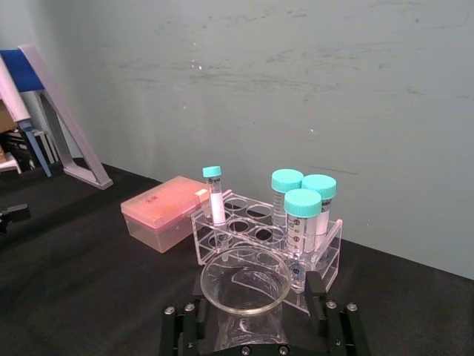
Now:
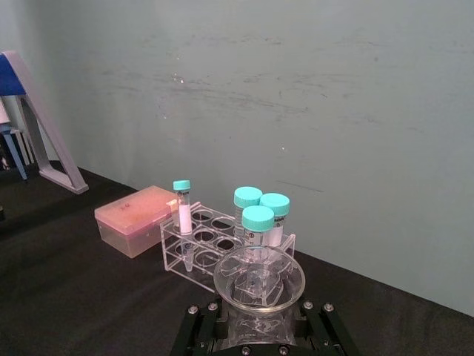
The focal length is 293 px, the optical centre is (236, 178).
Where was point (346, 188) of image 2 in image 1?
[385, 168]
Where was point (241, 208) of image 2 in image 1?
[281, 193]
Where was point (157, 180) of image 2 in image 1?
[182, 171]
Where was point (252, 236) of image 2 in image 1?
[297, 223]
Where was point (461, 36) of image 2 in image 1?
out of view
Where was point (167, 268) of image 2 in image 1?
[200, 262]
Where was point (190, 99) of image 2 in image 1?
[210, 86]
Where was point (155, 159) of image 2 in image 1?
[177, 151]
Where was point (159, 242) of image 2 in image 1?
[190, 235]
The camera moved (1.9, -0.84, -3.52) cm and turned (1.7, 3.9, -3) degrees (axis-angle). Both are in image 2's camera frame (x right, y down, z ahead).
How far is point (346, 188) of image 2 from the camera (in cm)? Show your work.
Match in image 1: (385, 168)
Lens distortion: small
Corrected for the turn = (385, 168) rotated by (-1.7, -3.9, 3) degrees = (361, 184)
Parallax in x = 361 − 346 = 15 px
Pixels from centre = 361 − 236 = 125 px
Depth = (focal length × move right − pixels from centre × move ahead) / parallax = (293 × 1.9 − 125 × (-3.52)) / 15 = (556.7 − (-440)) / 15 = 996.7 / 15 = 66.4 cm
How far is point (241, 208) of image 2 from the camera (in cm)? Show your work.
Match in image 1: (281, 193)
Lens distortion: small
Corrected for the turn = (281, 193) rotated by (-1.7, -3.9, 3) degrees = (260, 203)
Parallax in x = 260 − 241 = 19 px
Pixels from centre = 260 − 236 = 24 px
Depth = (focal length × move right − pixels from centre × move ahead) / parallax = (293 × 1.9 − 24 × (-3.52)) / 19 = (556.7 − (-84.48)) / 19 = 641.18 / 19 = 33.7 cm
